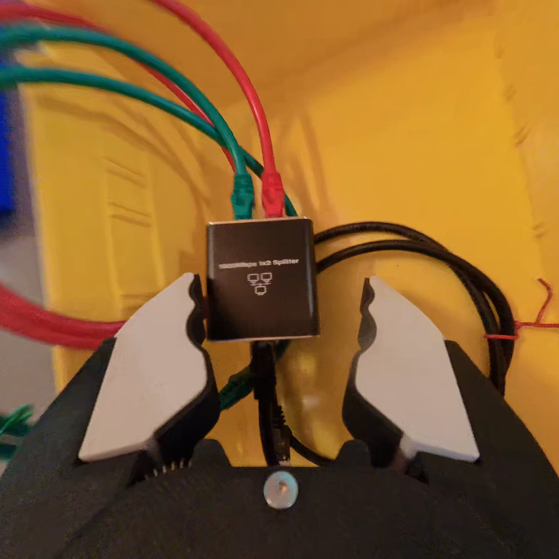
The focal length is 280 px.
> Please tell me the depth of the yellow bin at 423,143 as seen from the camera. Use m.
The camera is 0.157 metres from the yellow bin at 423,143.
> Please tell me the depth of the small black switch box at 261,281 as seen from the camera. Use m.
The camera is 0.127 metres from the small black switch box at 261,281.
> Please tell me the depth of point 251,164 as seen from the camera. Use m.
The camera is 0.154 metres from point 251,164.
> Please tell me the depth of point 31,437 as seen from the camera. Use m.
The camera is 0.061 metres from point 31,437.
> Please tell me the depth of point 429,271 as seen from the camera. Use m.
The camera is 0.153 metres from point 429,271.
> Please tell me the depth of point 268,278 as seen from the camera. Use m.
The camera is 0.127 metres from point 268,278.
